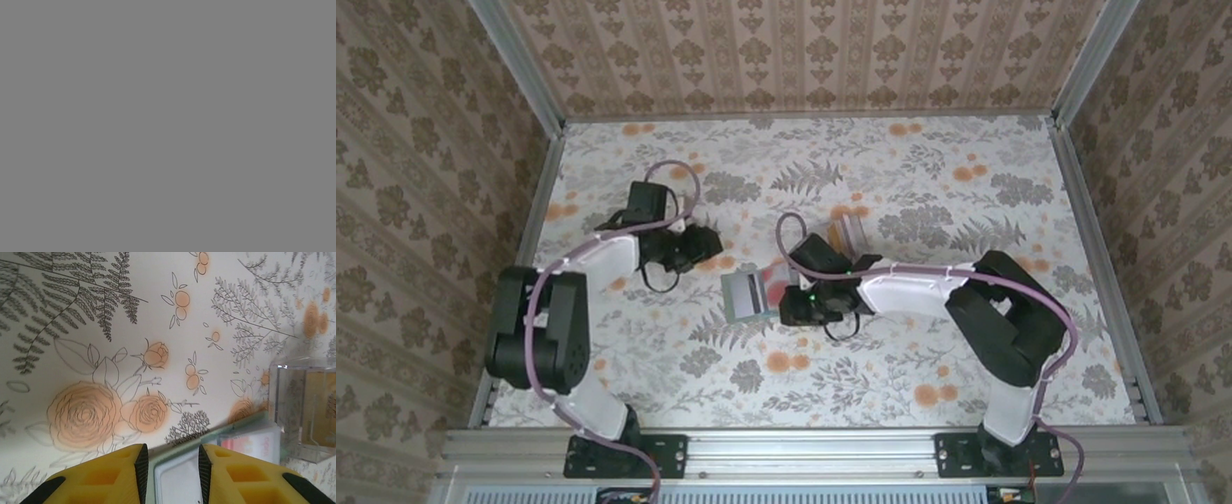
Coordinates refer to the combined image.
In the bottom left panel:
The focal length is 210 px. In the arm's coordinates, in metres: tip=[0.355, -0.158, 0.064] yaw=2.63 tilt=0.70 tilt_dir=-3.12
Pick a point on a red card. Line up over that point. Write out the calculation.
Red card: at (252, 443)
Spot straight below the gripper: (129, 425)
Error right in the image ≈ 0.107 m
Error up in the image ≈ -0.035 m
Image right, in the arm's axes = (cos(yaw), sin(yaw)) = (cos(2.63), sin(2.63)) = (-0.872, 0.490)
Image up, in the arm's axes = (-sin(yaw), cos(yaw)) = (-0.490, -0.872)
Move = error right × image right + error up × image up = 0.107 × (-0.872, 0.490) + (-0.035) × (-0.490, -0.872) = (-0.076, 0.083) m
New position = tip + move = (0.355, -0.158) + (-0.076, 0.083) = (0.279, -0.075) m
Distance to move = √((-0.076)² + 0.083²) = 0.113 m
Already lined up (within 0.02 m)? 0.113 ≥ 0.02, so no
